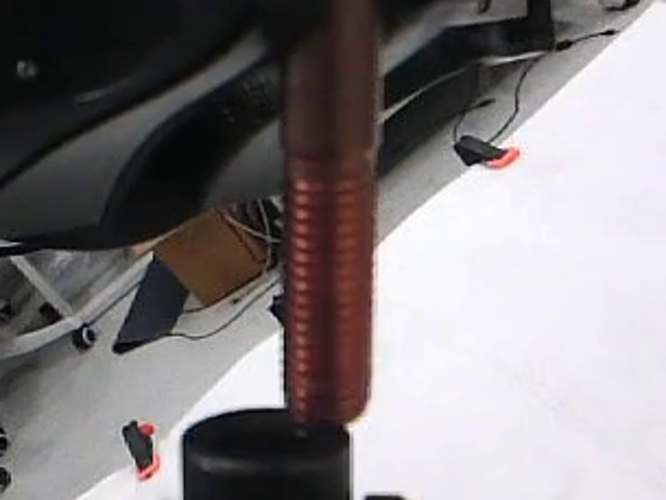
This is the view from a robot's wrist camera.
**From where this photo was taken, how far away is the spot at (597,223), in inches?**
About 23.5in.

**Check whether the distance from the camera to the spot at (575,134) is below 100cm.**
Yes

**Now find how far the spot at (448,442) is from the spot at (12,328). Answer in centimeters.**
It comes to 272.7cm.

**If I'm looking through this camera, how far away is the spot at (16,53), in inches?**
5.2in from the camera.

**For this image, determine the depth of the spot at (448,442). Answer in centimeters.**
The depth is 53.0cm.

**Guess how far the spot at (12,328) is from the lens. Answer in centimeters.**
306.9cm, roughly.

